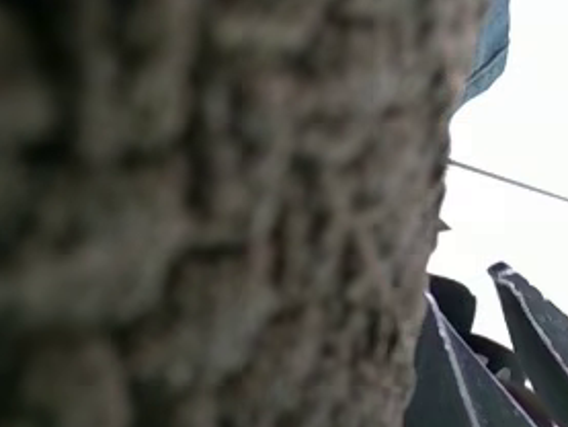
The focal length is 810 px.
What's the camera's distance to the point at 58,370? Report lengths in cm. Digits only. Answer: 4.7
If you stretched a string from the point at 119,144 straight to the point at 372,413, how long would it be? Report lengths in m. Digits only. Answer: 0.029
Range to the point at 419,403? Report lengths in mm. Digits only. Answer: 71
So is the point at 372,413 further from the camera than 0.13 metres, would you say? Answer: No.
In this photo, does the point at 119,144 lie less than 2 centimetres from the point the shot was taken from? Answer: No.
